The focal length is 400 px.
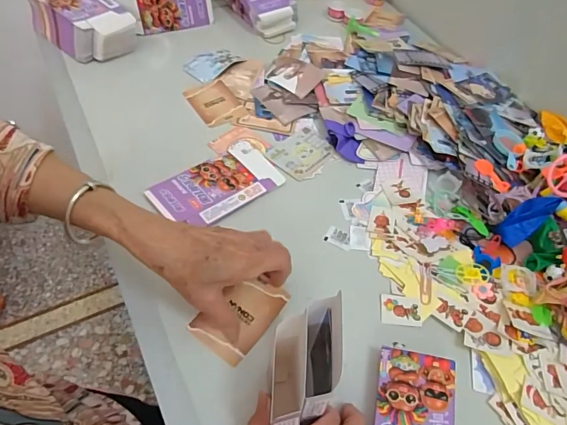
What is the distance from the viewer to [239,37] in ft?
2.354

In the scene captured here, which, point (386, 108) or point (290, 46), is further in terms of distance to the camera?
point (290, 46)

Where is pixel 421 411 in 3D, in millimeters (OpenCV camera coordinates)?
(115, 166, 326)

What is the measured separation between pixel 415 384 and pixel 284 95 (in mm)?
427

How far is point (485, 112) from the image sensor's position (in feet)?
1.846

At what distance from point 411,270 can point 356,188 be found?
129 millimetres

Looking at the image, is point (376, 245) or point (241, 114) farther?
point (241, 114)

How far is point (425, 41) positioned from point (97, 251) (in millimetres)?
986

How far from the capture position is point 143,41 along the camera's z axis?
0.684m

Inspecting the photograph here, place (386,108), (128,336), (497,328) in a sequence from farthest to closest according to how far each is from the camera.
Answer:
(128,336), (386,108), (497,328)

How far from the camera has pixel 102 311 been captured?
3.416ft

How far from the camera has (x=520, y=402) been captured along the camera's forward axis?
13.59 inches

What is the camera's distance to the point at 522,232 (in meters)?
0.447

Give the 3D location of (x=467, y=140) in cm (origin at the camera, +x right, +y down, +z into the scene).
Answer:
(23.7, -9.2, 51.9)

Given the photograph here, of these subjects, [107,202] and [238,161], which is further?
[238,161]

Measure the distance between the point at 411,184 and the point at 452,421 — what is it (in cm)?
28.2

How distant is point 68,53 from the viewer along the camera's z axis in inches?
24.69

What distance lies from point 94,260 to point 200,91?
75.1 cm

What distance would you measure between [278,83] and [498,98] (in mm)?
332

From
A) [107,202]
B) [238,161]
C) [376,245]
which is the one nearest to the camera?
[107,202]

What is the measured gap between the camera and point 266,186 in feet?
1.627

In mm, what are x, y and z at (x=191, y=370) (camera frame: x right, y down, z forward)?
(-83, 142, 358)

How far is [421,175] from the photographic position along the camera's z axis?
1.711 ft
